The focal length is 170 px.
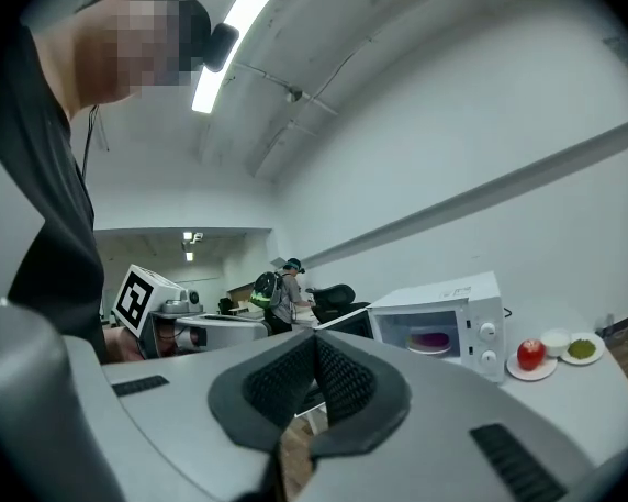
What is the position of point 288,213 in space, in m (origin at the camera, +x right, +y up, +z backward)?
(-0.440, 0.635, -2.770)

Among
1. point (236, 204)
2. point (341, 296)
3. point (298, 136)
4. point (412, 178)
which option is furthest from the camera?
point (236, 204)

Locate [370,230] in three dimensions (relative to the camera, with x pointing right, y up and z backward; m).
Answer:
(0.579, 0.215, -1.641)

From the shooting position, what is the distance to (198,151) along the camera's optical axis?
2.196 m

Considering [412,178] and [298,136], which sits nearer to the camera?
[412,178]

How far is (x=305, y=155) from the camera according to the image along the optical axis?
2315 mm

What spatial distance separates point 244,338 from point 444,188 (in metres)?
1.548

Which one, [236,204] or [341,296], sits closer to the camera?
[341,296]

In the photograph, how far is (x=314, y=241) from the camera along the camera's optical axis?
2324 mm

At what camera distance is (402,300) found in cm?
52.8

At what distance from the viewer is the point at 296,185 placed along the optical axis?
8.325 feet

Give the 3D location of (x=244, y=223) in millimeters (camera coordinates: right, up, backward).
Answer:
(-1131, 445, -2573)

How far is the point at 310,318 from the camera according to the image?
171.2cm

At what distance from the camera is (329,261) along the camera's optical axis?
231.7 cm

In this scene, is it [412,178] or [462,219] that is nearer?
[462,219]

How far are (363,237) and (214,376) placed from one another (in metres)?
1.905

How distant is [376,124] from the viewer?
1.431m

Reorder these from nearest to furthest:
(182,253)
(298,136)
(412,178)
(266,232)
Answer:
(412,178)
(298,136)
(266,232)
(182,253)

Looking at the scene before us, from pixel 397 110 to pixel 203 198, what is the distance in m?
2.751

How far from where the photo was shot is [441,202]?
1.113m

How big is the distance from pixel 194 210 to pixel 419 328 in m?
2.845

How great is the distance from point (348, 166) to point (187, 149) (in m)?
2.560

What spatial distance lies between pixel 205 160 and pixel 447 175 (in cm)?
315.6
